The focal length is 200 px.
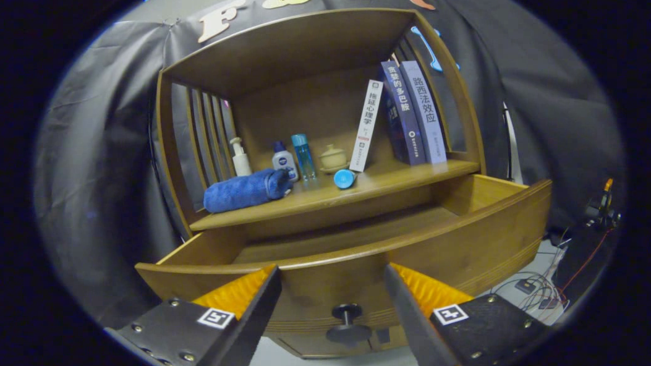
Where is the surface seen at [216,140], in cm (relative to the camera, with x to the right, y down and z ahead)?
(-29.0, -13.1, 47.5)

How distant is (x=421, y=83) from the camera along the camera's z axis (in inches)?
12.71

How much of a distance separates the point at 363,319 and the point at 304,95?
0.647 metres

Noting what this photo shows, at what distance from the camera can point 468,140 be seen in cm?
27.7

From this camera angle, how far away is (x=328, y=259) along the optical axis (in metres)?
0.136

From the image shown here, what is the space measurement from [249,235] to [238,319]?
45.1 cm

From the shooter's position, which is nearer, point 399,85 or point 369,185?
point 369,185

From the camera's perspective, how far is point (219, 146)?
495 millimetres

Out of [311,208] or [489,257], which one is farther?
[311,208]

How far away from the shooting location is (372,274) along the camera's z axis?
136 mm

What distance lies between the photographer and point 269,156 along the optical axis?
630 mm

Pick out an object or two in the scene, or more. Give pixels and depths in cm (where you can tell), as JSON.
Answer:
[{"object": "small lidded pot", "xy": [332, 159], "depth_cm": 51.9}, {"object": "rolled blue towel", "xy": [246, 190], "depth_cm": 35.0}, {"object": "white pump bottle", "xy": [239, 157], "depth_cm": 53.4}, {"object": "dark round knob", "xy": [347, 321]}, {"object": "countertop", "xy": [367, 191], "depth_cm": 28.2}, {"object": "small white bottle", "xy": [285, 161], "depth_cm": 56.1}]

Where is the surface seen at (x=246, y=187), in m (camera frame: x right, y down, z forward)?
(-0.144, 0.007, 0.353)

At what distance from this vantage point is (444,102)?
68.0 cm

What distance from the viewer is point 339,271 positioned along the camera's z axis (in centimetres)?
13.6

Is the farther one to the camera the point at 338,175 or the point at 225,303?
the point at 338,175

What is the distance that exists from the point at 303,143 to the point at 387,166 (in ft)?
0.765

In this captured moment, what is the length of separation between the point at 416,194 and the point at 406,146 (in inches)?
5.42
